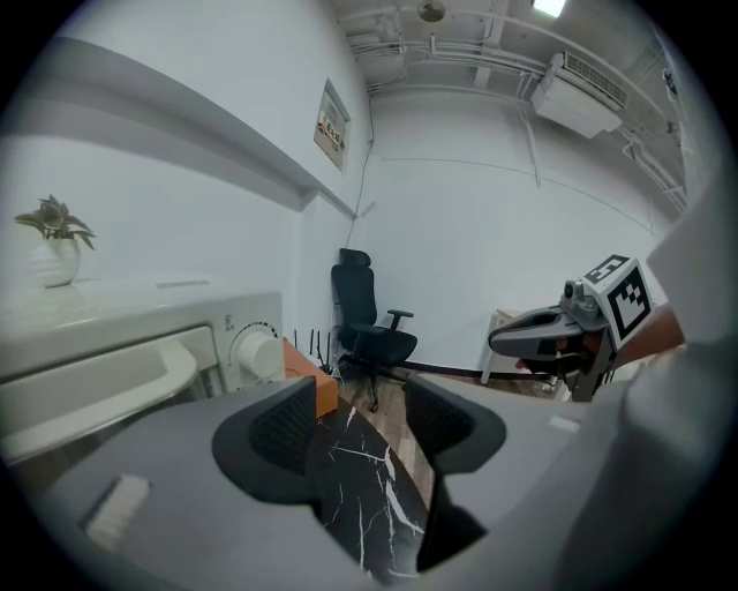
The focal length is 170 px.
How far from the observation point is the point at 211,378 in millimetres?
98

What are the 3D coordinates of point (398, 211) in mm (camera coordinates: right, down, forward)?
(319, -756, 1526)

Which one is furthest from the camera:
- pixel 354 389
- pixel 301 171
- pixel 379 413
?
pixel 354 389

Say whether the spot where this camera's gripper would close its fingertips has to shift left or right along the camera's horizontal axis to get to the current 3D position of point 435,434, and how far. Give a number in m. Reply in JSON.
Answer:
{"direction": "right", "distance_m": 0.023}

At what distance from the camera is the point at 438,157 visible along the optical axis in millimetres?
1352

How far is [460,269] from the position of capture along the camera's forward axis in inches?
57.22

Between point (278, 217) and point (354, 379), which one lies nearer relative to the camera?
point (278, 217)

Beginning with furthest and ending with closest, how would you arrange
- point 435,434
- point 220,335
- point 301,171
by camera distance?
point 301,171, point 220,335, point 435,434

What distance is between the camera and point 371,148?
1494mm

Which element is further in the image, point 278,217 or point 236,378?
point 278,217

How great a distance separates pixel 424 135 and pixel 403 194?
715mm

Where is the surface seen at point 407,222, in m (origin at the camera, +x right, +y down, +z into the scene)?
(0.401, -0.651, 1.518)

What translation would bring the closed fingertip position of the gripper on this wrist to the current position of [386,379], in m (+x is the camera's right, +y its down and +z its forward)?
(0.203, 0.761, 1.409)

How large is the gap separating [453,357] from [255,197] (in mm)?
1979

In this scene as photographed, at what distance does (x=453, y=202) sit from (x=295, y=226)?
137.2 centimetres

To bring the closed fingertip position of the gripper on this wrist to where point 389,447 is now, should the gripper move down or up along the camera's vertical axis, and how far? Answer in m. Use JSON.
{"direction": "down", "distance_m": 0.219}

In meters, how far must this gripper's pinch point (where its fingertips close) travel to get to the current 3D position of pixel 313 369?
0.289

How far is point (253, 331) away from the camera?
0.129 meters

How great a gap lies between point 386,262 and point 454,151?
1313 mm

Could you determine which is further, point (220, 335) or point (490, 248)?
point (490, 248)

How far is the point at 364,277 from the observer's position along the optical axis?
5.053 feet

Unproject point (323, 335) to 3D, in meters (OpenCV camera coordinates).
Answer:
(-0.317, 0.333, 1.305)

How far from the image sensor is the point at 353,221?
153.4 centimetres

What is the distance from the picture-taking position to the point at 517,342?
146 mm

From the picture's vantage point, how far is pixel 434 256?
4.925 ft

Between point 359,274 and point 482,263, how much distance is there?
1.129 meters

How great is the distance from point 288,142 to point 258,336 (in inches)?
33.03
